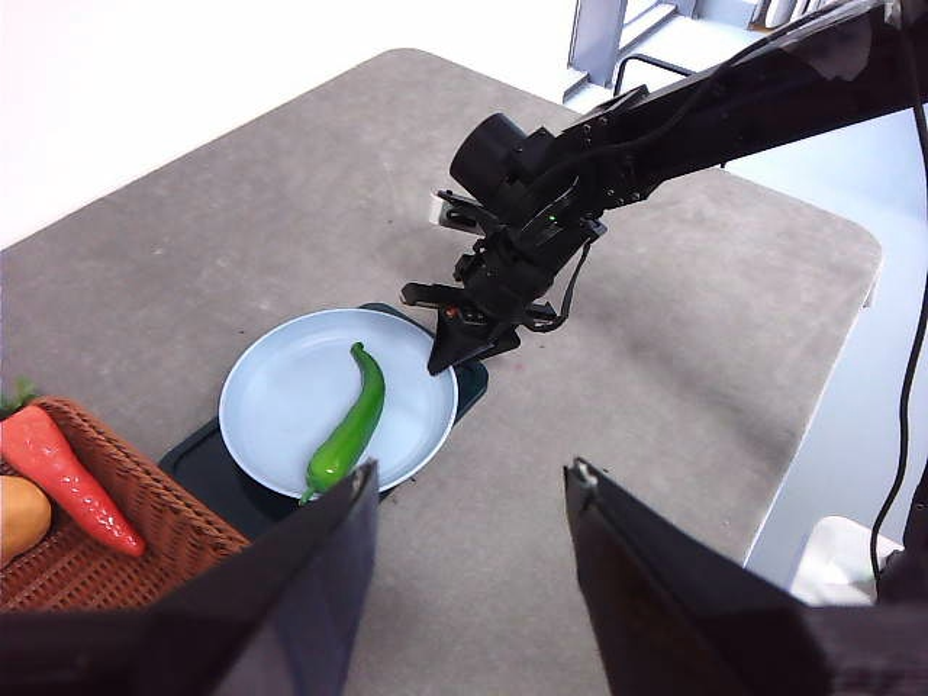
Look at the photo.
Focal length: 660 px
- Does the left side of the frame lie nearer to the brown wicker basket seen at (131, 573) than the right side does?
- Yes.
- Which way should I slide the picture under the crop box to centre the brown wicker basket seen at (131, 573), left or right?
- Right.
